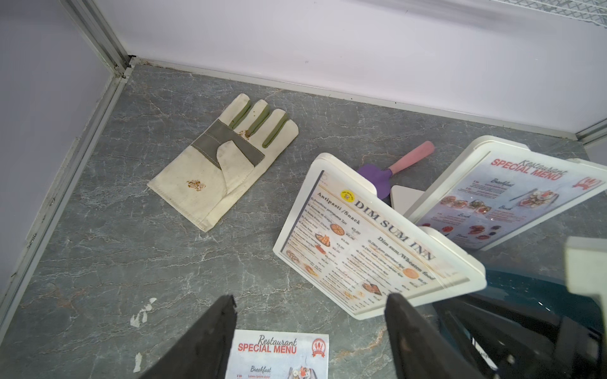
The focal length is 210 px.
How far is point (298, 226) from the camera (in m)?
0.251
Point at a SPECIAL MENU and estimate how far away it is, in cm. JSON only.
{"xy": [512, 196], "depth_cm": 26.9}
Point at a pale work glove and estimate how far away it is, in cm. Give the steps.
Position in the image: (223, 164)
Edge pixels: (176, 209), (269, 110)
Span in pixels = sqrt((269 - 176)^2 + (209 - 110)^2) = 136 px
Real span ≈ 24.4 cm
Distance from the camera = focal length * real span / span in pixels = 210 * 24.4 / 136 = 37.7 cm
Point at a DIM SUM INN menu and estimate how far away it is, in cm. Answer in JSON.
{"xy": [367, 249], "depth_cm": 21.1}
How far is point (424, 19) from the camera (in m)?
0.376
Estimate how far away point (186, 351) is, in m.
0.063
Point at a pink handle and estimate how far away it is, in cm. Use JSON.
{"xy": [395, 168], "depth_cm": 43.0}
